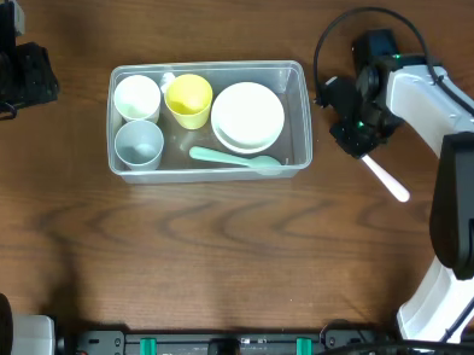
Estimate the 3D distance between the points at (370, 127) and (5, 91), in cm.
50.7
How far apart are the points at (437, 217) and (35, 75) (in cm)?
45.4
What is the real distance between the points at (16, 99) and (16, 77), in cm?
3.0
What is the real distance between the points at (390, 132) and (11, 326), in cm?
61.4
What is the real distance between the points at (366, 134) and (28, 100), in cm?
48.7
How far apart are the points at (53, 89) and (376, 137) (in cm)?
47.6
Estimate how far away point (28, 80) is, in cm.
63.5
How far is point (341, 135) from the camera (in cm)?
84.8
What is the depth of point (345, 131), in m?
0.851
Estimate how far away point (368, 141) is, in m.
0.843
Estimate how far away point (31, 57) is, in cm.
63.7
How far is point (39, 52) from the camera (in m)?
0.639
